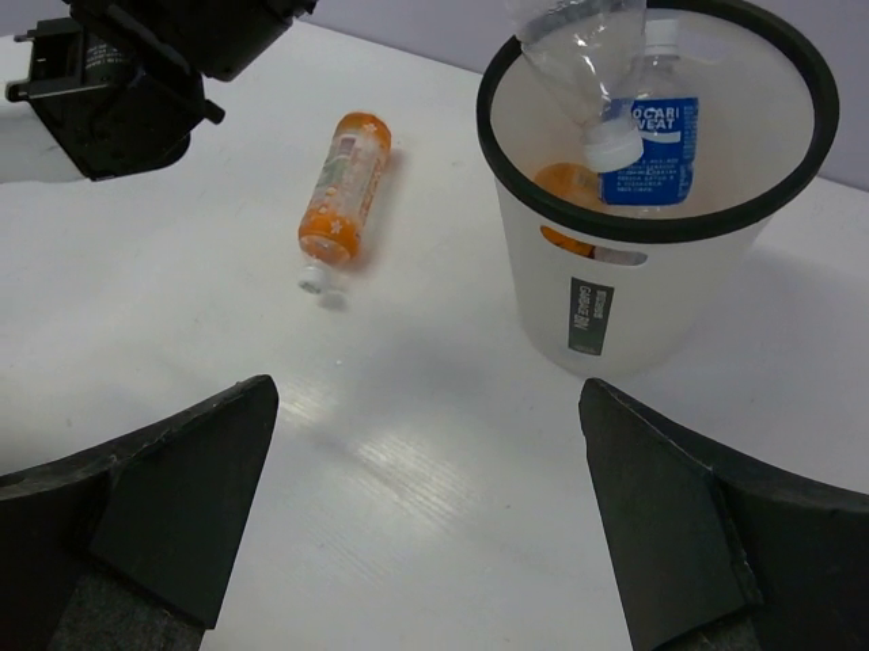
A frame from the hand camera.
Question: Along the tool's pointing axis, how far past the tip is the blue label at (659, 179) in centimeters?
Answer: 21.9 cm

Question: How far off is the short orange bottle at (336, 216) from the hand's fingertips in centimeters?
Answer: 42.3 cm

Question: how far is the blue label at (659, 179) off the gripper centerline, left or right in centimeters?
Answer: 14.6 cm to the right

